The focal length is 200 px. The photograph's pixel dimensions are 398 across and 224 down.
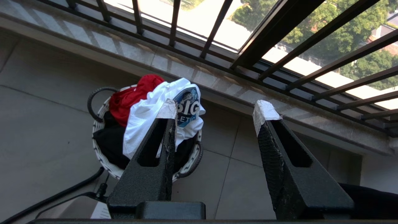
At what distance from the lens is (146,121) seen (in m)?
0.602

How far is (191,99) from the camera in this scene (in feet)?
2.028

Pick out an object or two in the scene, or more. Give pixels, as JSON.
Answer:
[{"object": "red cloth", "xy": [133, 93]}, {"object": "garment", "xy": [146, 115]}, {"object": "laundry basket", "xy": [107, 162]}]
